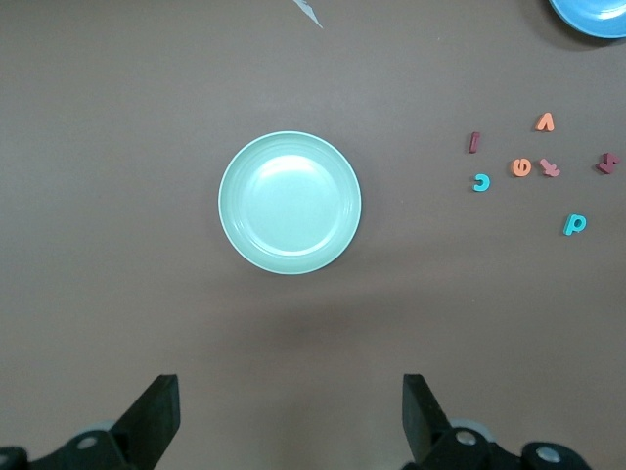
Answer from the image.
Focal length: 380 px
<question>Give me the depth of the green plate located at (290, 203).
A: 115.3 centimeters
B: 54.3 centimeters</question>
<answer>B</answer>
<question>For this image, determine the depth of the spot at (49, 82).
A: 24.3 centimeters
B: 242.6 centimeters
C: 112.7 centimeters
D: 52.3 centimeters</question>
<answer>D</answer>
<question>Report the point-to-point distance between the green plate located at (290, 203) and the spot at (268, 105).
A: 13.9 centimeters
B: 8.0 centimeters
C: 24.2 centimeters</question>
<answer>A</answer>
